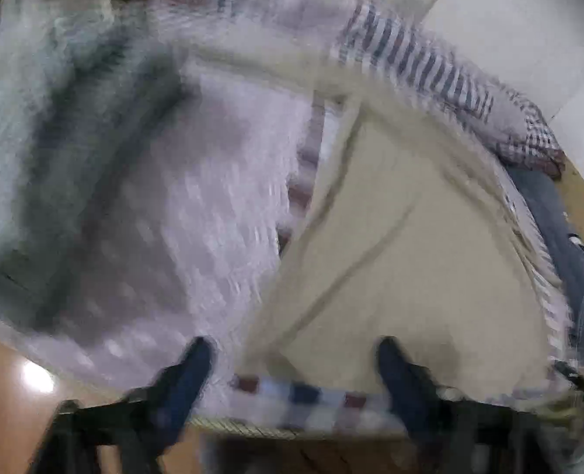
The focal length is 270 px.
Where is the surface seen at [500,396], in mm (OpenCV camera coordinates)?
(302, 215, 242)

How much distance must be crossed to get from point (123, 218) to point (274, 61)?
0.412 metres

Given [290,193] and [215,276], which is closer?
[215,276]

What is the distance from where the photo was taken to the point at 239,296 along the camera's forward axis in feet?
0.580

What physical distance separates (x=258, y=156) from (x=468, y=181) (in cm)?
40.7

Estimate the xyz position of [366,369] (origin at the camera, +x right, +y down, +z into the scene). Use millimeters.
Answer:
(59, 103, 187)

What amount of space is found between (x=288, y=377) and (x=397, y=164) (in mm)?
285

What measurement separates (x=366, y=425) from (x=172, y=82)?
1.060 ft

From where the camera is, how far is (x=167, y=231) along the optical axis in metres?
0.172

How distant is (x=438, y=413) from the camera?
0.188 ft

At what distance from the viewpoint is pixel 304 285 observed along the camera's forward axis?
0.646 feet

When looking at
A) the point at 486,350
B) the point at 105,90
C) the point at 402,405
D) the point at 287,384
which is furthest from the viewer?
the point at 486,350

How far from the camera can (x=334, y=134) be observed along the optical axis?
0.295 meters

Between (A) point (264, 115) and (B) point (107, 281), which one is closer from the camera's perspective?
(B) point (107, 281)

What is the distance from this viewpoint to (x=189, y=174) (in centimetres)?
19.3

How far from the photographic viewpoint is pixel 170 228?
173 millimetres

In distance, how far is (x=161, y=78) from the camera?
16.0cm

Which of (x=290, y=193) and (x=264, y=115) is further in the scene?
(x=264, y=115)

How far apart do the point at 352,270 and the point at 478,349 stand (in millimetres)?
210

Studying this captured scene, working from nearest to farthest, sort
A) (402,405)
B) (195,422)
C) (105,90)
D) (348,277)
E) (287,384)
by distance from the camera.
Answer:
(402,405) < (105,90) < (195,422) < (287,384) < (348,277)

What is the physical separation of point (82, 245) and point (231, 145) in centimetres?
14.4

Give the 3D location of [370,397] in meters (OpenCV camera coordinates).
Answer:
(0.064, 0.125, 0.178)

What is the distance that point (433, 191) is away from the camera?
332 millimetres
